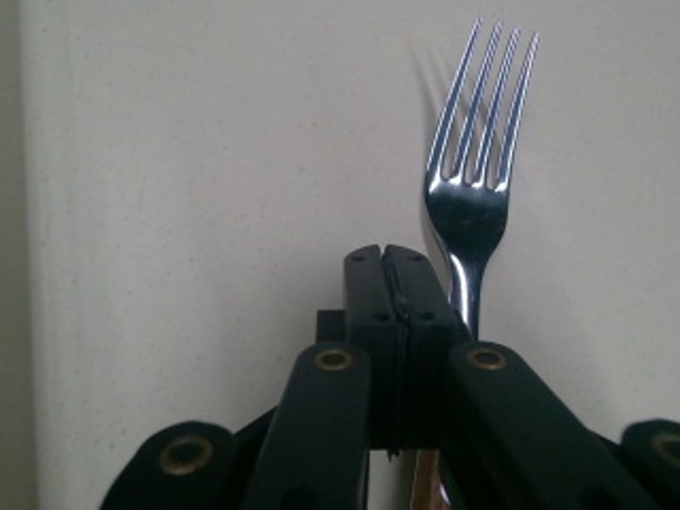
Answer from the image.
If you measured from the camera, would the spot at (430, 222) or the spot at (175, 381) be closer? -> the spot at (175, 381)
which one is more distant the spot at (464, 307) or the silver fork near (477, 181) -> the silver fork near (477, 181)
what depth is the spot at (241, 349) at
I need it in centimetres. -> 10.7 cm
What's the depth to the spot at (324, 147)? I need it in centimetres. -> 12.9 cm
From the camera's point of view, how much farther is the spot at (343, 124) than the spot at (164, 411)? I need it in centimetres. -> 3.1 cm
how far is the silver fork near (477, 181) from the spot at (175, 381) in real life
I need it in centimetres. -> 9.4 cm
